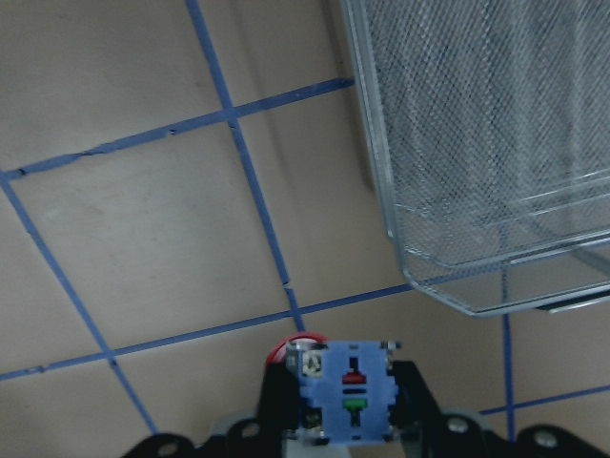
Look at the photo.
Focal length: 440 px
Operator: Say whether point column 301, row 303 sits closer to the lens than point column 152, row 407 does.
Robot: Yes.
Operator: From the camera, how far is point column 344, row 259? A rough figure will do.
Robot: 49cm.
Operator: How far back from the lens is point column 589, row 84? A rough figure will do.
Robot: 38cm.
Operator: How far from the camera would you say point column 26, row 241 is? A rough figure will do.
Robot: 47cm.
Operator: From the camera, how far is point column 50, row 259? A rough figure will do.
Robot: 48cm.
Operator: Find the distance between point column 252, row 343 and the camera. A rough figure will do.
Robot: 55cm.
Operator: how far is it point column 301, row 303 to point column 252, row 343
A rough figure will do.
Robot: 9cm.
